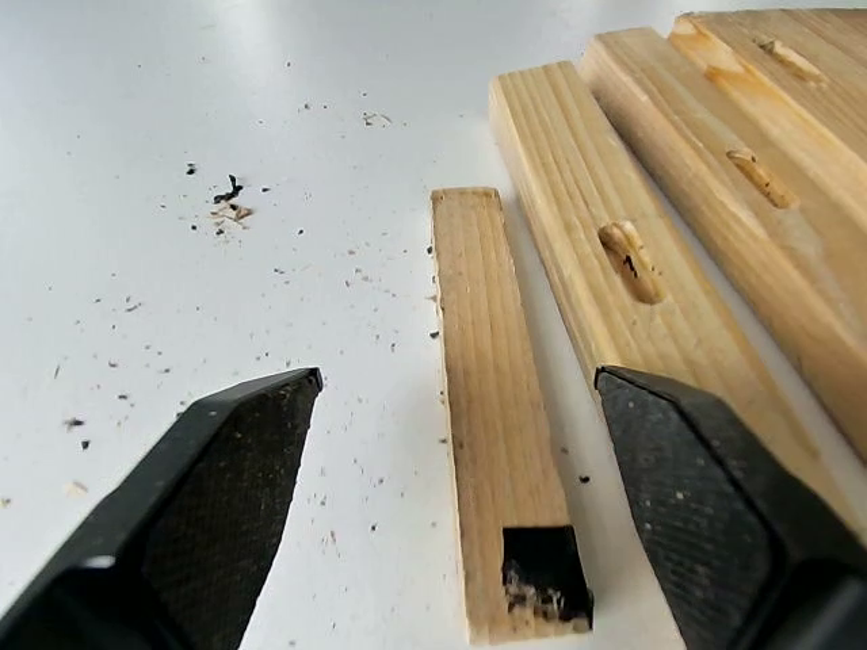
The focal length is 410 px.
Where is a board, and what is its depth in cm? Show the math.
Location: (640, 305)
Opposite edges: (583, 364), (709, 284)
Apparent span = √((709 - 583)² + (364 - 284)²) = 149 px
Physical span ≈ 4.0 cm
Distance = focal length × physical span / apparent span = 410 × 4.0 / 149 = 11.0 cm
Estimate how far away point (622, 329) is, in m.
0.11
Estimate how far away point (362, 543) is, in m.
0.10
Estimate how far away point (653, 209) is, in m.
0.13
